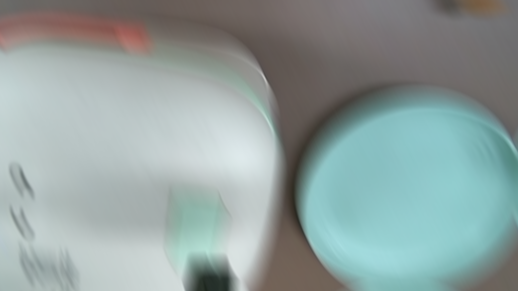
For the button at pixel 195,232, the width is 2.5 cm.
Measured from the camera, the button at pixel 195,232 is 21.8 cm away.
